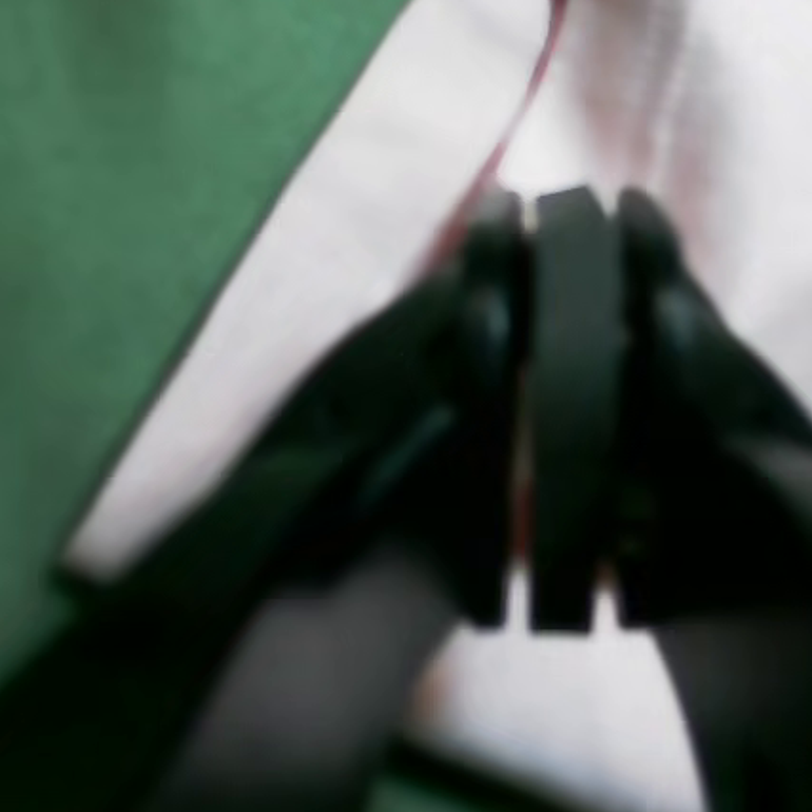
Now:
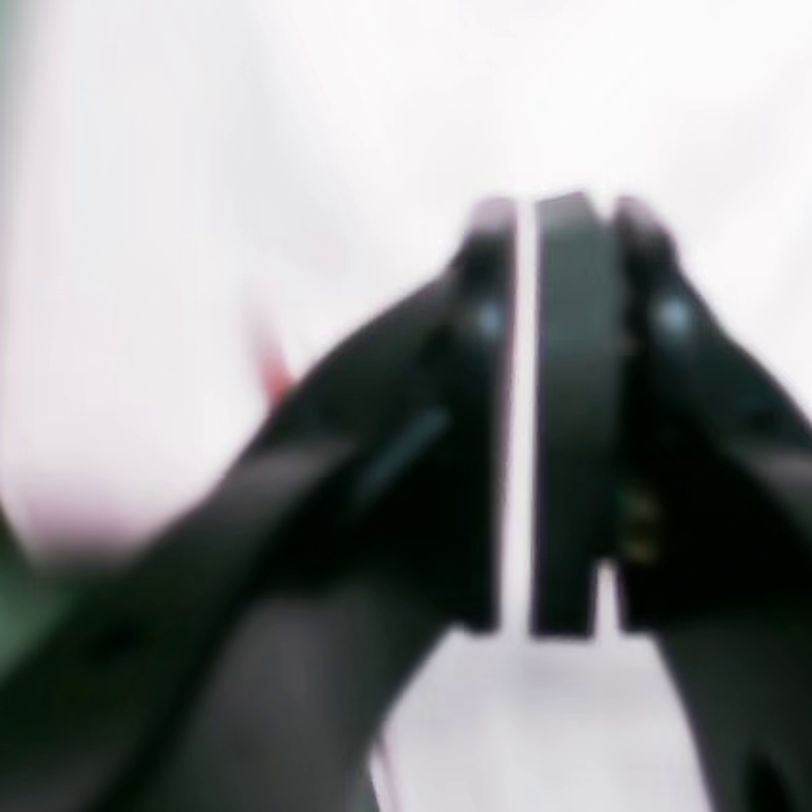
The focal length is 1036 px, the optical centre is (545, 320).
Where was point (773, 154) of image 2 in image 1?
out of view
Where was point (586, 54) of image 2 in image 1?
out of view
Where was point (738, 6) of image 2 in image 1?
out of view
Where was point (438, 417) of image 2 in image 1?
on the gripper
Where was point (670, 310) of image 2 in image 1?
on the gripper
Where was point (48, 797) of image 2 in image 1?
on the gripper
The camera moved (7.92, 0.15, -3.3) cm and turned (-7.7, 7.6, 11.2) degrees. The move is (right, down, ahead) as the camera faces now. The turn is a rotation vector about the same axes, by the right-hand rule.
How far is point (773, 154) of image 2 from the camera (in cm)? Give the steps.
In image 1: out of view, so can't triangulate
Depth ~ 27.9 cm
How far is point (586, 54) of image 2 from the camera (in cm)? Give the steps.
In image 1: out of view, so can't triangulate
Depth ~ 25.5 cm
